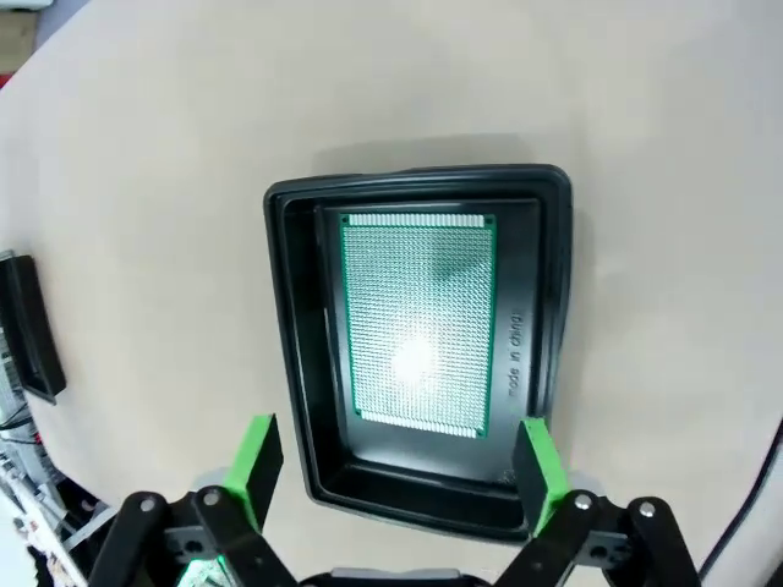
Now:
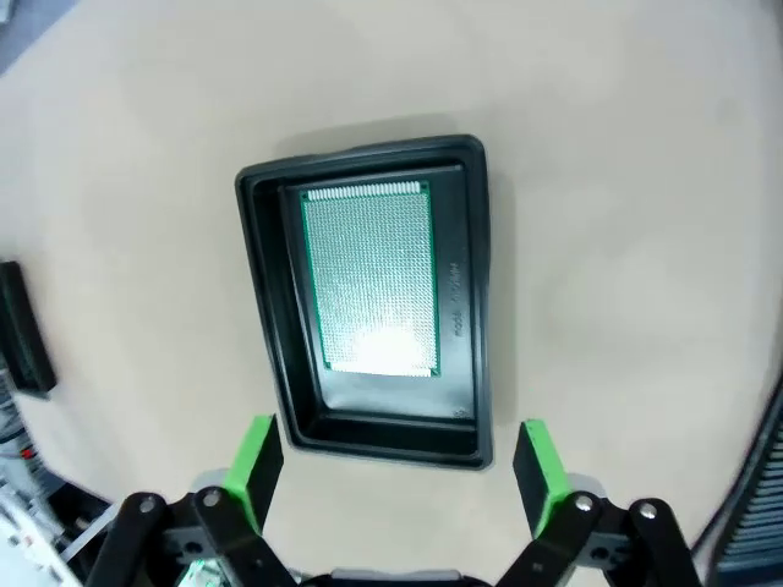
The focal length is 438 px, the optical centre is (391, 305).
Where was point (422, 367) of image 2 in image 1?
[467, 427]
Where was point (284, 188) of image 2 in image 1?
[322, 210]
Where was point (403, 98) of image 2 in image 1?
[470, 112]
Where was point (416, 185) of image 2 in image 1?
[480, 219]
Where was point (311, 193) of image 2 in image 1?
[353, 218]
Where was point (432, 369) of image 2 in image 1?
[478, 430]
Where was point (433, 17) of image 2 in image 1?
[510, 19]
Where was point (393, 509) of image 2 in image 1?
[415, 565]
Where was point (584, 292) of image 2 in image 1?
[660, 357]
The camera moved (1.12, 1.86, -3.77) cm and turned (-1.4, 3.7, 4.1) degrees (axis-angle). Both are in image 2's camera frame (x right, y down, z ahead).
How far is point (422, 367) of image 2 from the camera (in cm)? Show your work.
In image 1: (467, 427)
Lens distortion: small
Corrected for the turn = (467, 427) rotated by (1.4, -3.7, -4.1) degrees = (446, 410)
Shift in y = 410 - 367 = 43 px
Pixels from centre = 410 - 305 = 105 px
Depth = (focal length * move down - pixels from centre * move ahead) / shift = (438 * 1.86 - 105 * (-3.77)) / 43 = (814.68 - (-395.85)) / 43 = 1210.53 / 43 = 28.2 cm
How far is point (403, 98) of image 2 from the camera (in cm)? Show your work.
In image 1: (470, 112)
Lens distortion: too large to triangulate
Depth by eye ~ 22.2 cm
